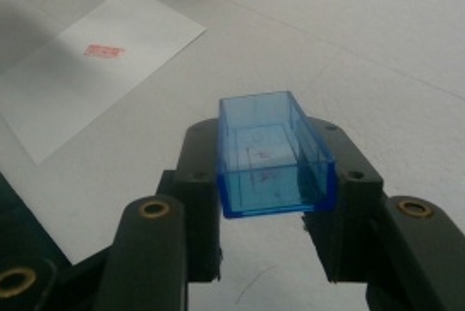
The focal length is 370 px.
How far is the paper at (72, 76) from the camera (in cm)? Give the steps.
Real size ≈ 14.6 cm
Endpoints: (11, 126), (162, 4)
Size in pixels = √((162 - 11)² + (126 - 4)²) = 194 px
Depth = focal length · real size / size in pixels = 370 · 14.6 / 194 = 27.8 cm
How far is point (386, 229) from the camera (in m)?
0.069
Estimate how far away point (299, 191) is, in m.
0.079
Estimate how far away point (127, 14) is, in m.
0.306
